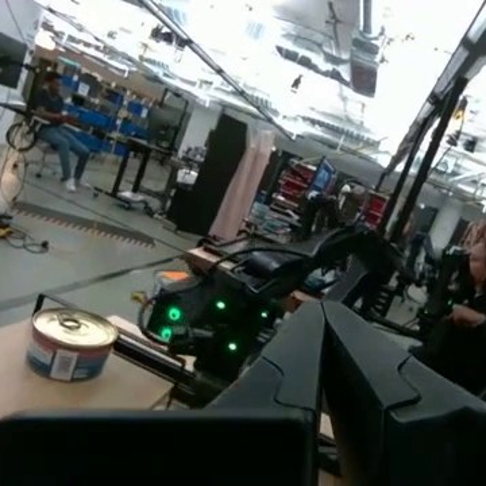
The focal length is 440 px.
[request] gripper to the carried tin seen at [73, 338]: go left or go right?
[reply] Left.
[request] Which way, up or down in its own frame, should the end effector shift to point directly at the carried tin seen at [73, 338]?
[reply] Down.
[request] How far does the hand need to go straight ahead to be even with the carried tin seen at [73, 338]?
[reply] 11.5 in.
